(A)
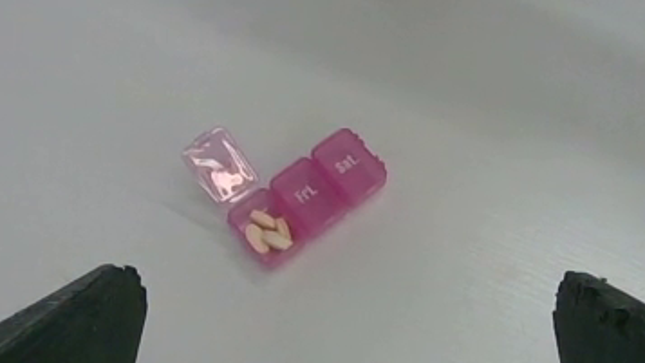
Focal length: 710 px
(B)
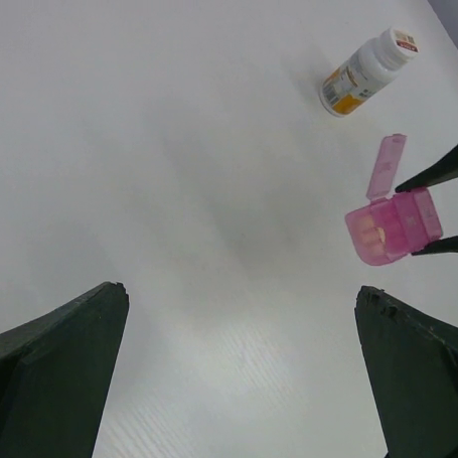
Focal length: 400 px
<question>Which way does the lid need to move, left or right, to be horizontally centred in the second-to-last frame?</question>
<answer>right</answer>
